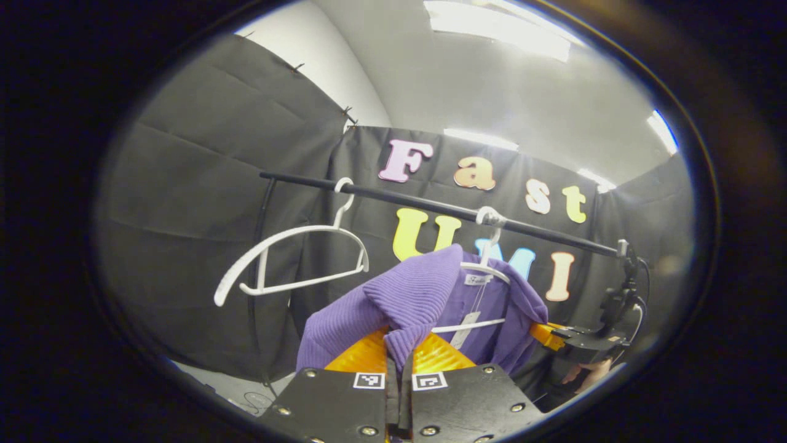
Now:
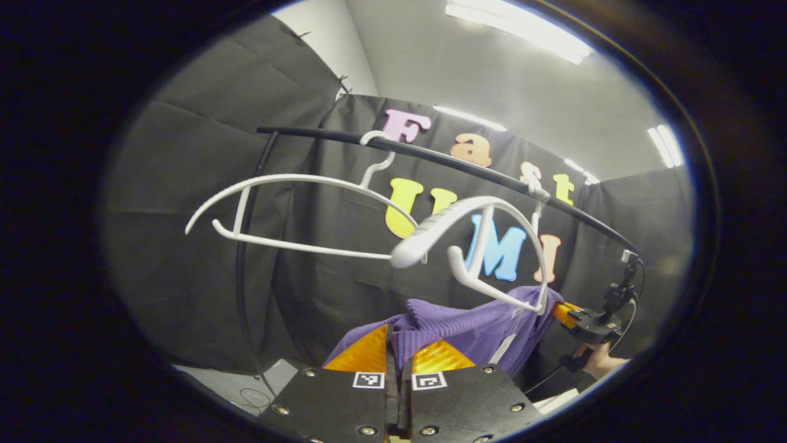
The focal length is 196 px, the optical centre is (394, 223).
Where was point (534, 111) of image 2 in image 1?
[540, 122]
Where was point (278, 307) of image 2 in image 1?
[294, 327]
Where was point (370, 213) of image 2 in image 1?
[378, 242]
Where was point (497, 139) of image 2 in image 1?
[500, 159]
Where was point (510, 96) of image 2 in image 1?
[514, 110]
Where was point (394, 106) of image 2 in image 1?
[397, 135]
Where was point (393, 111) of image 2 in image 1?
[397, 141]
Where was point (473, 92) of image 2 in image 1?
[478, 111]
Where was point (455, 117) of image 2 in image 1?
[459, 140]
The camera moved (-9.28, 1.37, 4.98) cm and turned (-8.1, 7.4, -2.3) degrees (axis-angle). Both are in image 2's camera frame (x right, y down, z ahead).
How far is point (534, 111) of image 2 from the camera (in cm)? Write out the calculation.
Same point in image 1: (540, 122)
Lens distortion: too large to triangulate
Estimated depth ≈ 165.9 cm
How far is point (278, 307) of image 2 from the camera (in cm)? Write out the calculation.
Same point in image 1: (294, 327)
Lens distortion: too large to triangulate
Estimated depth ≈ 82.0 cm
